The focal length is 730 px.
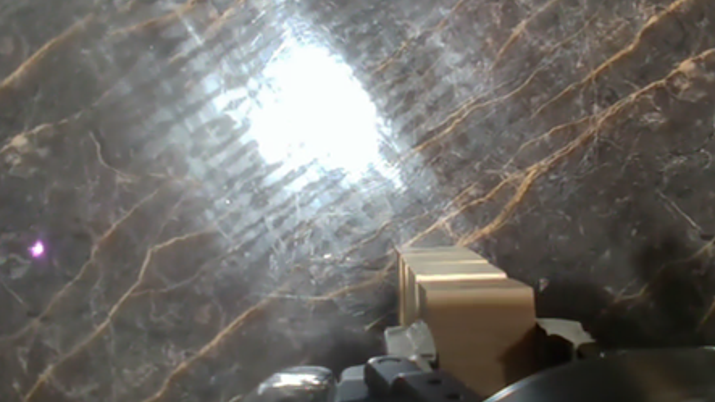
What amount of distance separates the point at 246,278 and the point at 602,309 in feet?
0.52

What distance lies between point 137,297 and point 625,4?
25.2cm

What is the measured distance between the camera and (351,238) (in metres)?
0.32

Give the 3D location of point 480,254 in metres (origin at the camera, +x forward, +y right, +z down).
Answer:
(0.324, 0.054, 0.024)

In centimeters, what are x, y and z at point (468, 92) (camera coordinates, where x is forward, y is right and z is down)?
(32.4, 5.0, -4.8)

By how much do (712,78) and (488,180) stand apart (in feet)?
0.36

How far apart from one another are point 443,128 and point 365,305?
3.38 inches

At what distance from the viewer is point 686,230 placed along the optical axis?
0.33m

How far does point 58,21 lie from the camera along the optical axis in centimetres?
32.2

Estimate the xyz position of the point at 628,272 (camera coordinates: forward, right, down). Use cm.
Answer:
(32.5, 11.9, 3.1)

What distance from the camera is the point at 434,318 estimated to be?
0.601ft

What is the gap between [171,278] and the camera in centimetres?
32.3

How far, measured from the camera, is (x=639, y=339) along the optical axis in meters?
0.33

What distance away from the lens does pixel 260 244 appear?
0.32 m

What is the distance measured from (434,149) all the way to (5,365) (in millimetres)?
211

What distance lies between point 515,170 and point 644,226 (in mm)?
62

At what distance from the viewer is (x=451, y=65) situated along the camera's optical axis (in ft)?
1.06

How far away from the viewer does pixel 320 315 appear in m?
0.32
